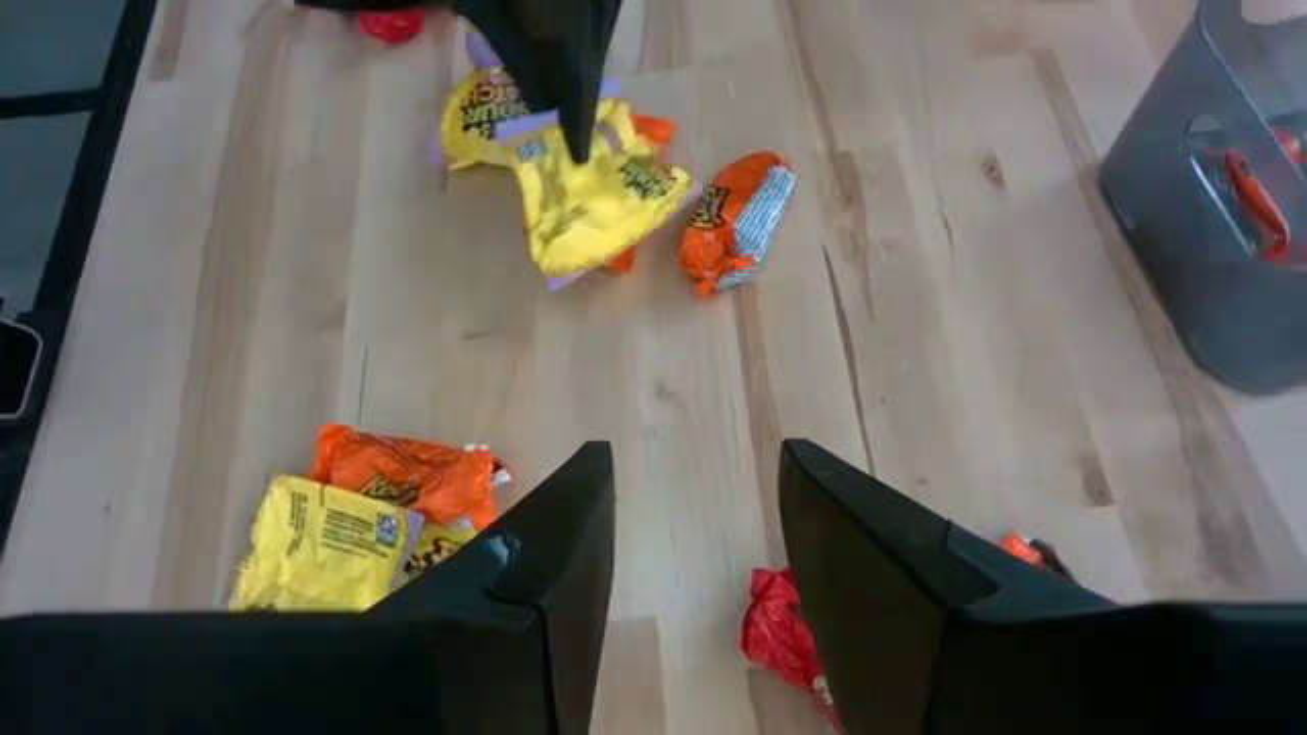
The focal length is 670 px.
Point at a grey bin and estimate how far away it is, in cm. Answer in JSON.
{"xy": [1228, 90], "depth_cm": 21.8}
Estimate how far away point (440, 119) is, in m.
0.344
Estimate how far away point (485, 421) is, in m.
0.281
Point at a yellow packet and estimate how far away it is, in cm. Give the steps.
Position in the image: (597, 203)
Endpoints: (524, 214), (660, 163)
Apparent size = √((660 - 524)² + (214 - 163)²) = 145 px
Actual size ≈ 6.3 cm
Depth = focal length · actual size / apparent size = 670 · 6.3 / 145 = 29.1 cm
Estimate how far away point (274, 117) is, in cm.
35.6
